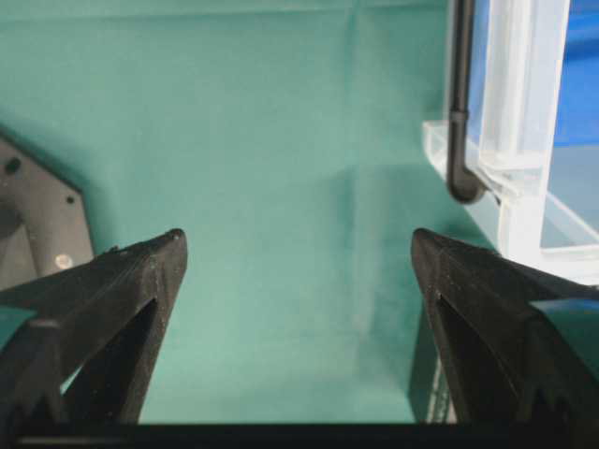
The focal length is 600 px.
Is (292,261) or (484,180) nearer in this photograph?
(484,180)

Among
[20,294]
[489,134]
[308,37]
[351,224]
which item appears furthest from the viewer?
[351,224]

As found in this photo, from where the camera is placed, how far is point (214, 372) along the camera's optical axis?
47.6 centimetres

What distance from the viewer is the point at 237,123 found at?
0.394m

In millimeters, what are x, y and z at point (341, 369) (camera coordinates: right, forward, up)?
(42, 484, -122)

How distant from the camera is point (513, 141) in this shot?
0.802 feet

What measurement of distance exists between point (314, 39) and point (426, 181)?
12.7 cm

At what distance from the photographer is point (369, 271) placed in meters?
0.448

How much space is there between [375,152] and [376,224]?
0.054 m

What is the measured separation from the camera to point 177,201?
414 millimetres

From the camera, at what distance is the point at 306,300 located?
0.454 metres

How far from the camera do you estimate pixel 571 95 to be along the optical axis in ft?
1.291

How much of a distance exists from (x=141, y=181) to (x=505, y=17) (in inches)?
10.28

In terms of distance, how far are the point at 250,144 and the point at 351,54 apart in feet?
0.289

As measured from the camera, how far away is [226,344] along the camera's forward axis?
1.529 feet

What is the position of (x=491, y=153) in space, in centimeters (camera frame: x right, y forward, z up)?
(8.5, 25.2, 2.8)

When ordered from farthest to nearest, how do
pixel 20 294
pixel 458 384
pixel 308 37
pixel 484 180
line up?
pixel 308 37 > pixel 484 180 > pixel 458 384 > pixel 20 294

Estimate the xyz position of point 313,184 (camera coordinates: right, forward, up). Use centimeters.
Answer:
(1.6, 41.6, 2.4)

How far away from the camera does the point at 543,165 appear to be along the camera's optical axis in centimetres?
24.7

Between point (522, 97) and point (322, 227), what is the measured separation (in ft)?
0.696

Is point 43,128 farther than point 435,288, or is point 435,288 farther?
point 43,128

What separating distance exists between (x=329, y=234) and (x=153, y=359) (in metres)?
0.298

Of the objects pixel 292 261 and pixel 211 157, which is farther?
pixel 292 261
